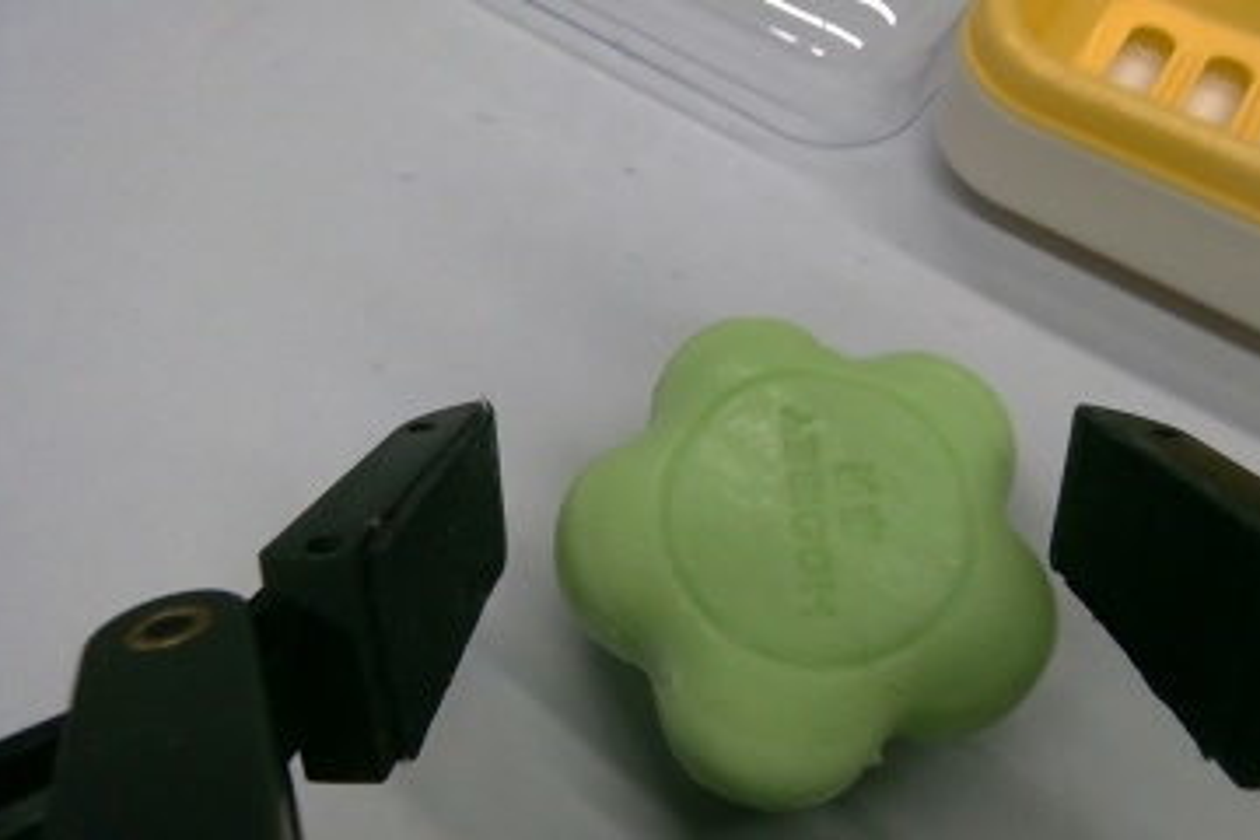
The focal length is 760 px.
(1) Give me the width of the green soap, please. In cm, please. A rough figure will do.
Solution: Roughly 6 centimetres.
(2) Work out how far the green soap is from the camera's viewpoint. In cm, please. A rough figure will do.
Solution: Roughly 9 centimetres.
